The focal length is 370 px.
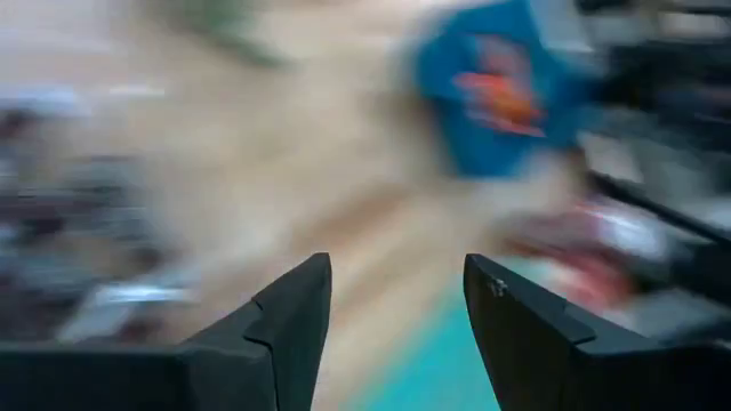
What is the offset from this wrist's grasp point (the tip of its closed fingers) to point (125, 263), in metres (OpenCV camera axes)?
(-0.152, 0.013, 0.105)

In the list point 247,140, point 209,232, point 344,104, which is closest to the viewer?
point 209,232

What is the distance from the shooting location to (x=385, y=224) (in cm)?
35.0

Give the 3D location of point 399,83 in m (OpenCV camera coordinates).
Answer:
(0.033, -0.133, 0.393)

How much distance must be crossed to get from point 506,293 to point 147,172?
0.787 feet

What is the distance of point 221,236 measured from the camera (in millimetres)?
261

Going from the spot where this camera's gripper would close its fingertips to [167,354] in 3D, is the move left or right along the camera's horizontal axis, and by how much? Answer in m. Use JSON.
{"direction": "left", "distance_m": 0.029}

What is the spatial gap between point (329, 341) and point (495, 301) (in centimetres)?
23.5

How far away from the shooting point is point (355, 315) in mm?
314

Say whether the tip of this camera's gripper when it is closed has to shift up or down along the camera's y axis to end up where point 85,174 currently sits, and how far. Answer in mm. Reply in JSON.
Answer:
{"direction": "up", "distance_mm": 39}

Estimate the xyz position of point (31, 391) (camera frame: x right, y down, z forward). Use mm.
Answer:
(-32, 17, 35)

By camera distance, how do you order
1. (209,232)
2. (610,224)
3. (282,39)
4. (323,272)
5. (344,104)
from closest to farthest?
(323,272) < (209,232) < (282,39) < (344,104) < (610,224)

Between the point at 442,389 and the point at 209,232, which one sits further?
the point at 442,389

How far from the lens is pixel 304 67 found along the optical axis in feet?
1.072

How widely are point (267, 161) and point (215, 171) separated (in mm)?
41

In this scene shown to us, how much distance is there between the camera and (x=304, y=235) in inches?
11.78

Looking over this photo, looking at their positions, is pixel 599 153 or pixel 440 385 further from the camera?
pixel 599 153

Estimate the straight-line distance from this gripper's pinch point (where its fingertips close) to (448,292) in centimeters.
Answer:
29.0

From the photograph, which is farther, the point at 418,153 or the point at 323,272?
the point at 418,153

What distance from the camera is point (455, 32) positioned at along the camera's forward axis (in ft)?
1.424

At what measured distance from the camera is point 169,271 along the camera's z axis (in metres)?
0.232

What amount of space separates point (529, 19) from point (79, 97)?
536mm

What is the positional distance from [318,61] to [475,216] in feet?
0.793

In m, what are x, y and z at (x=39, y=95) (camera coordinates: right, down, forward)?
(-0.193, -0.067, 0.215)

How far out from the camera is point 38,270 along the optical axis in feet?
0.621

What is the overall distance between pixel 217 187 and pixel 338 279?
12.1cm

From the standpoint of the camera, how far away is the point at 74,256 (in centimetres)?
20.0
